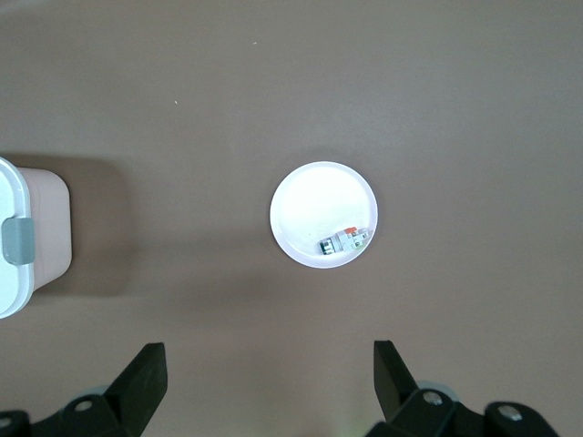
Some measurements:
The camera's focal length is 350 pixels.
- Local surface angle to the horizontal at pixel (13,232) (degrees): 3
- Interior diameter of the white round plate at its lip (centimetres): 17
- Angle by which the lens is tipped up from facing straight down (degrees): 7
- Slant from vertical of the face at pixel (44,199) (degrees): 12
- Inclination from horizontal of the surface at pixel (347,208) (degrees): 1
